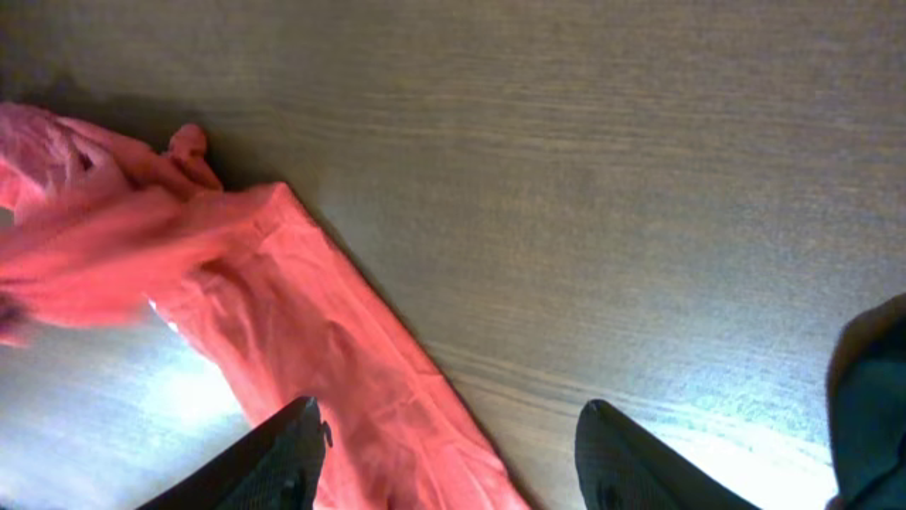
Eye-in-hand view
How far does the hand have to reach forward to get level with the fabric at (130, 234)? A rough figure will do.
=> 0.21 meters
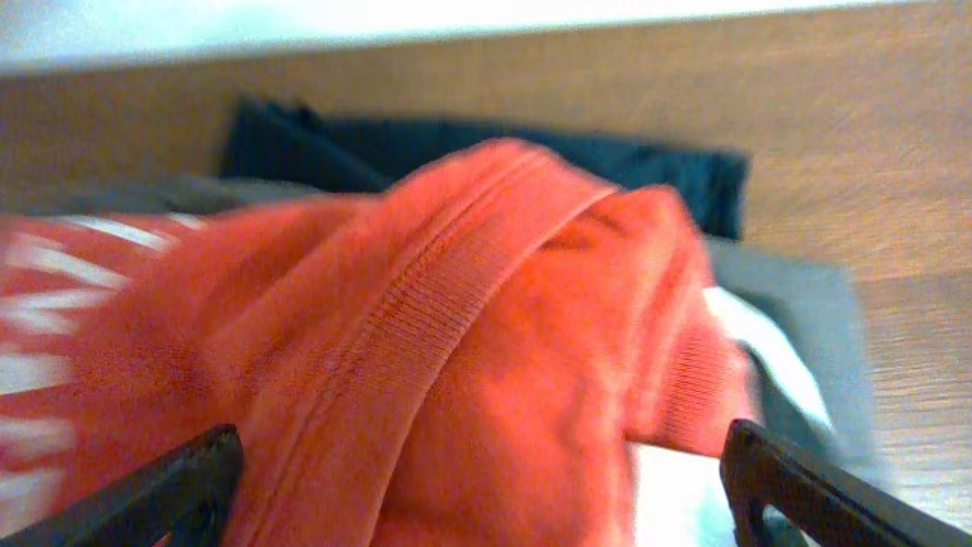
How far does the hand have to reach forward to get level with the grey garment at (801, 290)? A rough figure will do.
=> 0.10 meters
